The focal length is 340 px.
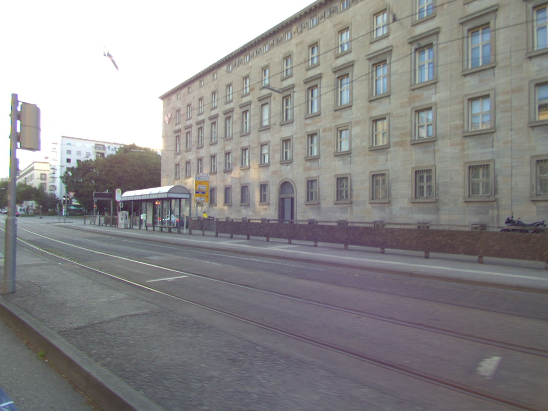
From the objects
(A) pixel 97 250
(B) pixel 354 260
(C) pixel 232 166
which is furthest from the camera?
(C) pixel 232 166

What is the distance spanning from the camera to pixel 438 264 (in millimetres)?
9665

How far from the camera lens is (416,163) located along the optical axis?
24.9 metres

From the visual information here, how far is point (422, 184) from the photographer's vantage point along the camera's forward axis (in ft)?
81.6

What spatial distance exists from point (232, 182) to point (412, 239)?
31.4 meters

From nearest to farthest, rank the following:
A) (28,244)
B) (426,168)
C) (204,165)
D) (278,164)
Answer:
(28,244) → (426,168) → (278,164) → (204,165)

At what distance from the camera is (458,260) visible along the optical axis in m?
11.5

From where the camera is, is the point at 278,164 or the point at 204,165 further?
the point at 204,165

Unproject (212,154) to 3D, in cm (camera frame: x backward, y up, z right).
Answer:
(-4425, 647, -805)

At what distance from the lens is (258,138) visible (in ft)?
123

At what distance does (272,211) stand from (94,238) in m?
18.6

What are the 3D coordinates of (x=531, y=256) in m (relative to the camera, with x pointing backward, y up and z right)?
(-9.04, -1.23, 6.40)

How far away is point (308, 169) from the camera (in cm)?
3221

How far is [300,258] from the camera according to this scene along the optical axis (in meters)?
10.8

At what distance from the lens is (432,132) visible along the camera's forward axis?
24.1 metres

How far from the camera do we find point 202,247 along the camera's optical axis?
14217mm

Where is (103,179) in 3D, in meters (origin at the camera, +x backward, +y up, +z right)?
(-76.65, 5.74, -39.48)

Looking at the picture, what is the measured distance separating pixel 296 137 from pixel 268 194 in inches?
256

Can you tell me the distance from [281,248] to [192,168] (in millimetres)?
37103

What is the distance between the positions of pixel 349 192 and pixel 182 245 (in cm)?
1727

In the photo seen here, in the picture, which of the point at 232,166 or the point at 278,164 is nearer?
the point at 278,164

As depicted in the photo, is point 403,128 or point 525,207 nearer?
point 525,207

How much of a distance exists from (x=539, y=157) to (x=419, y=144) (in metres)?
6.73
